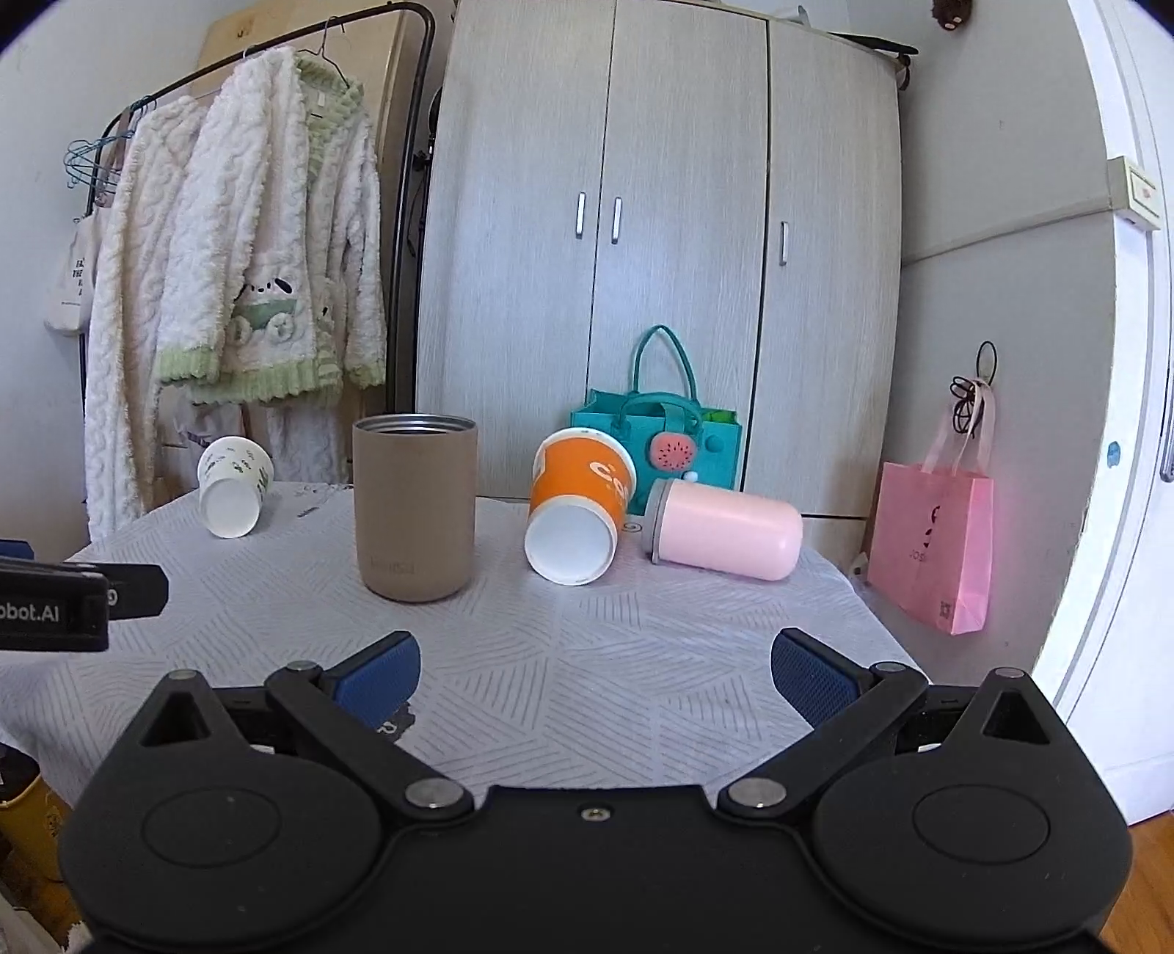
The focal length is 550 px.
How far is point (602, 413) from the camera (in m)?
0.91
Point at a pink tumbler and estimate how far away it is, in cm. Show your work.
Position in the image: (723, 532)
Edges: (644, 516), (802, 542)
Size in pixels = sqrt((802 - 644)^2 + (542 - 516)^2) = 160 px
True size ≈ 11.6 cm
Depth = focal length * true size / size in pixels = 550 * 11.6 / 160 = 39.9 cm
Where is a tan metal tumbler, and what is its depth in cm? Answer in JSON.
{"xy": [414, 507], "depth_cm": 29.1}
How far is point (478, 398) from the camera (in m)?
1.08
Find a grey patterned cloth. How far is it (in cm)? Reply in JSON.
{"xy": [587, 660], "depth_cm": 27.4}
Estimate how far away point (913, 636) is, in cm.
93.6
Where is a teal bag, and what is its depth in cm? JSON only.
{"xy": [660, 434], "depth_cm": 90.0}
